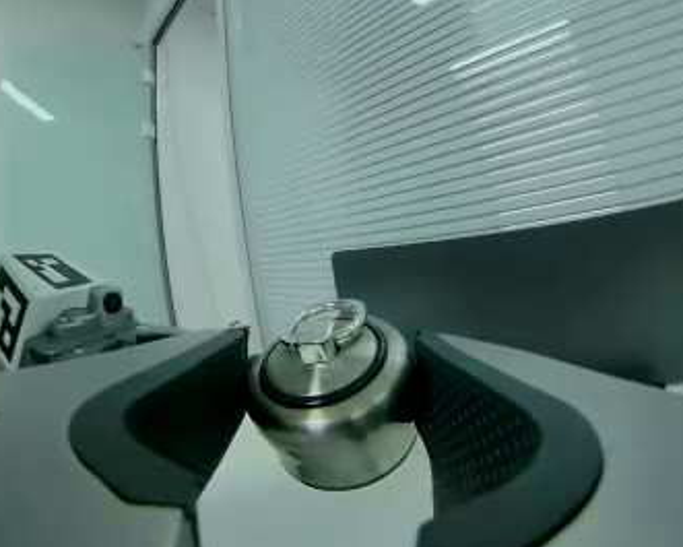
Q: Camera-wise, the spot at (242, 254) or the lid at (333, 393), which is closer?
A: lid at (333, 393)
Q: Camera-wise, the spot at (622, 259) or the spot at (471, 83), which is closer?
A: spot at (622, 259)
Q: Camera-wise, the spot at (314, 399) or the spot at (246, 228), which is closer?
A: spot at (314, 399)
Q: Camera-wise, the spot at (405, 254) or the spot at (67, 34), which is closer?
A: spot at (405, 254)
